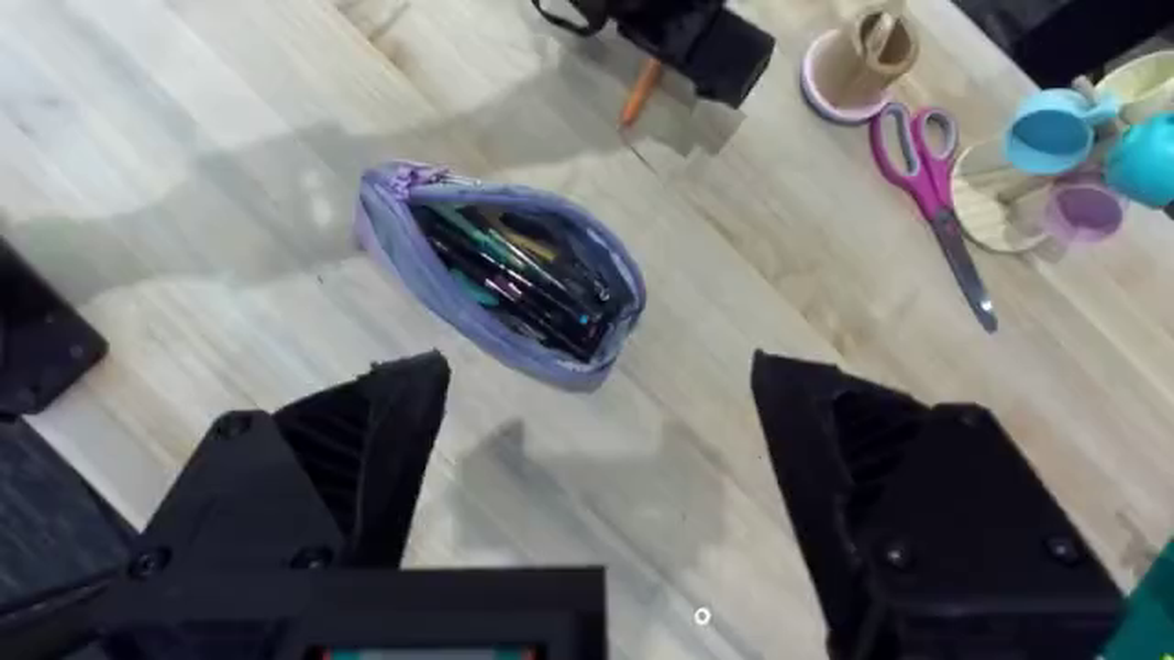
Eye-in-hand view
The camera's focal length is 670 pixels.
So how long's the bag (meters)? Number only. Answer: 0.202
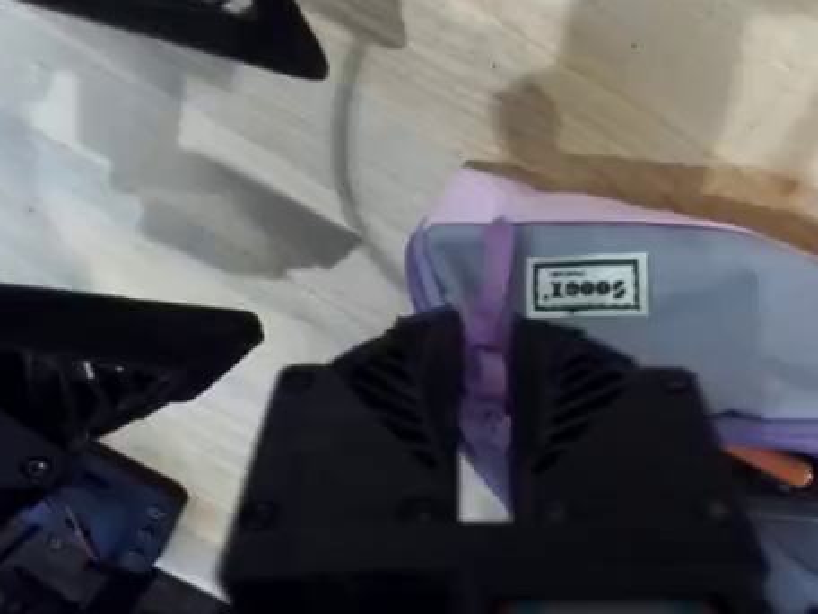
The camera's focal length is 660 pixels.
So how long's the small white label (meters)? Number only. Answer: 0.040
